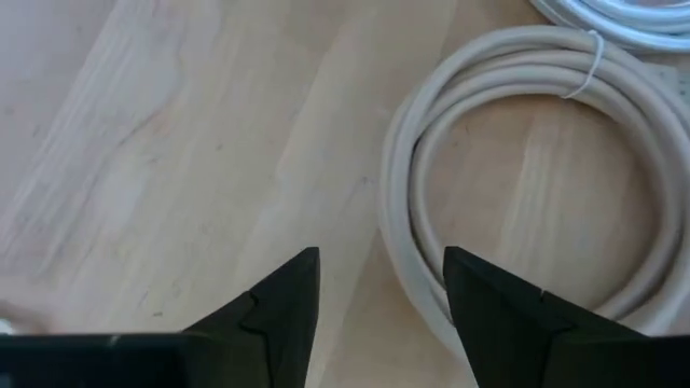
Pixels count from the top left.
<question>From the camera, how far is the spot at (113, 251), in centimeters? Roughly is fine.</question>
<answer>approximately 14 cm</answer>
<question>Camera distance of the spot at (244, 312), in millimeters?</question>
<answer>approximately 65 mm</answer>
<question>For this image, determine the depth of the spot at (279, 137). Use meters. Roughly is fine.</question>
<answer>approximately 0.14 m</answer>
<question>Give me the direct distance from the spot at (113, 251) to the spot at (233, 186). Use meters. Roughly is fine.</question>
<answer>approximately 0.05 m</answer>
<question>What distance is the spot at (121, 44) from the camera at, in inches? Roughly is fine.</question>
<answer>approximately 6 in</answer>
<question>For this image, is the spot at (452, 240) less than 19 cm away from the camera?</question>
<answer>yes</answer>
